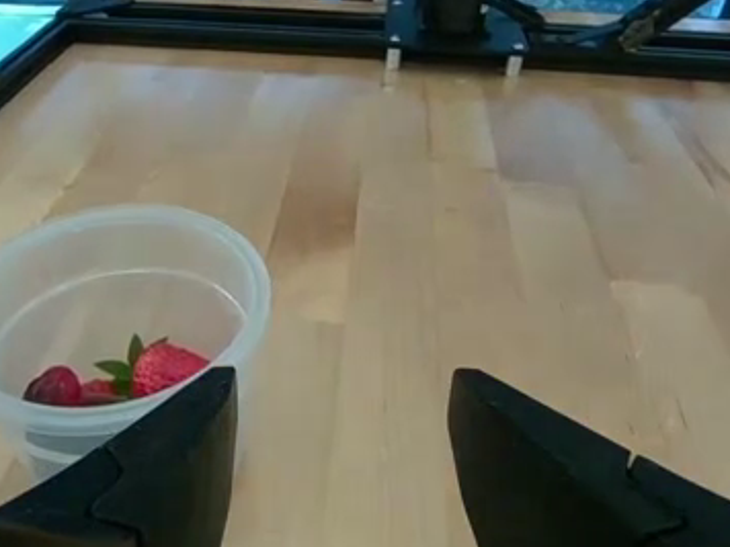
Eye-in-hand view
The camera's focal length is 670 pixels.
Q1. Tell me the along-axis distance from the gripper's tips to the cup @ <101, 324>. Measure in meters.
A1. 0.156

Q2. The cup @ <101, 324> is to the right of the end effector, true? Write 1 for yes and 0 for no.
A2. 0

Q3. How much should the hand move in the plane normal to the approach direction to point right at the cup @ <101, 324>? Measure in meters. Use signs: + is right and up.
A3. -0.088, -0.055

